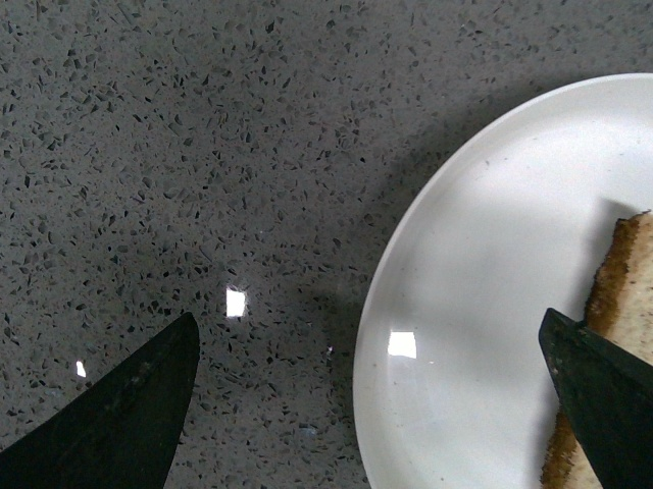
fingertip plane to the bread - 24mm.
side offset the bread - Right: 84mm.
